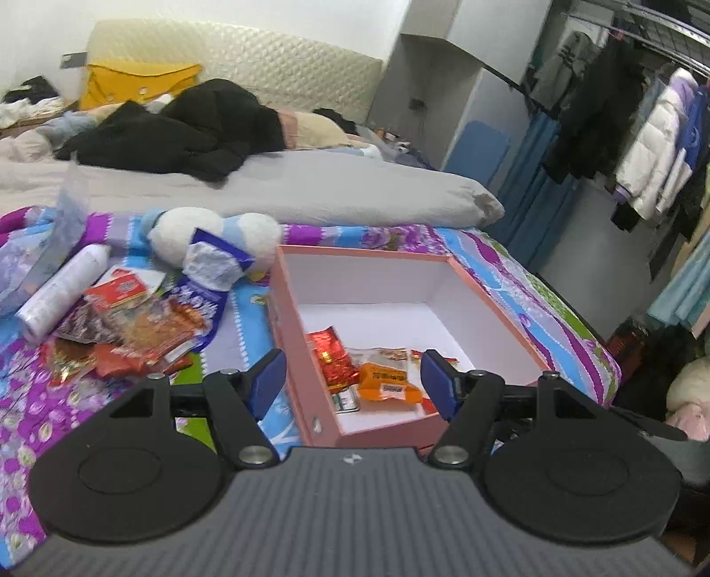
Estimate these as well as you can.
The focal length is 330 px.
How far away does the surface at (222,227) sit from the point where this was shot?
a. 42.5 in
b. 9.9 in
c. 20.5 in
c
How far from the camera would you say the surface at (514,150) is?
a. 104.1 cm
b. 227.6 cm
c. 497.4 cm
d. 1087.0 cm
b
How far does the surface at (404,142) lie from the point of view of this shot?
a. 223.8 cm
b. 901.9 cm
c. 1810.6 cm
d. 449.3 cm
a
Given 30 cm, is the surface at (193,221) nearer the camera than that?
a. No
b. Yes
a
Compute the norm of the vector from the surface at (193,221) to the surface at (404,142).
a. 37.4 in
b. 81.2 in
b
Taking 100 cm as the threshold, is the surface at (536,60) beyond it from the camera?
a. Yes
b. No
a
